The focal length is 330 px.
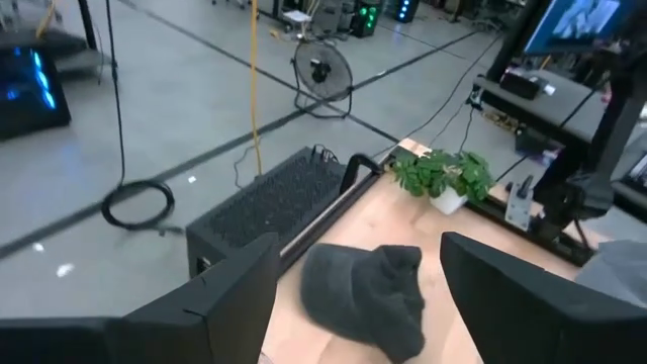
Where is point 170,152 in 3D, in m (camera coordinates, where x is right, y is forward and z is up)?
(-0.981, 2.054, 0.213)

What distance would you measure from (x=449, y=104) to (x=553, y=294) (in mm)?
4036

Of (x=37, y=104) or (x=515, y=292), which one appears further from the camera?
(x=37, y=104)

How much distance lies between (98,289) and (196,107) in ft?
5.30

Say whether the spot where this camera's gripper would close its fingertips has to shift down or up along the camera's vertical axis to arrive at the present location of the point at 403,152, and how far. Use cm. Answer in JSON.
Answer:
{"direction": "up", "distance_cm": 10.4}

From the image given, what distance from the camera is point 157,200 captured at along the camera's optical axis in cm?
169.9

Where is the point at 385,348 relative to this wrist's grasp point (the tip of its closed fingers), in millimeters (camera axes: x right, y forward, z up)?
(71, 334, -202)

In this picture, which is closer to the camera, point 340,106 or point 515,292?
point 515,292

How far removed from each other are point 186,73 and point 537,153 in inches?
131.16

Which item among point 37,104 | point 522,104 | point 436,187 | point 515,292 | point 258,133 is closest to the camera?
point 515,292

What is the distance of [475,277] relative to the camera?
0.279 feet

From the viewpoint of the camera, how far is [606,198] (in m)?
0.60

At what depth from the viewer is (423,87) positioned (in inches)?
158.13

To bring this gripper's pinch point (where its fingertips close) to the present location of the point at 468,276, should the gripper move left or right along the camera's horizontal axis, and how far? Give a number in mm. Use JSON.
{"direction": "right", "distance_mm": 29}

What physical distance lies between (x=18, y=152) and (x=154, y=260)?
1.09m

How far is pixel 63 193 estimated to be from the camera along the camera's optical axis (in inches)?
63.40

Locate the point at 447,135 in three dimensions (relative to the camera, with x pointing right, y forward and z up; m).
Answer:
(1.145, 3.086, 0.471)

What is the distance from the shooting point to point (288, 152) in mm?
2357

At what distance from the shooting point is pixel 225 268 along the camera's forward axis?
0.258ft

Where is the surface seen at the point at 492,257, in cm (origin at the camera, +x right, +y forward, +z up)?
(4.2, 8.2, -1.8)

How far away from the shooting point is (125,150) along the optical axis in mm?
1980

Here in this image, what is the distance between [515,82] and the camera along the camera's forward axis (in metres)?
1.05

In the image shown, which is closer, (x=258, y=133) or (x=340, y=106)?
(x=258, y=133)

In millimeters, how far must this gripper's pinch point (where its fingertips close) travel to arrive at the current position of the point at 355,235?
510

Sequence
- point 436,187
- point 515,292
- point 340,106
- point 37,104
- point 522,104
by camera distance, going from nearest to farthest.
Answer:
point 515,292, point 436,187, point 522,104, point 37,104, point 340,106

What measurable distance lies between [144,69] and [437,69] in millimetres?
3712

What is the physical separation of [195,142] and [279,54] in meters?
2.09
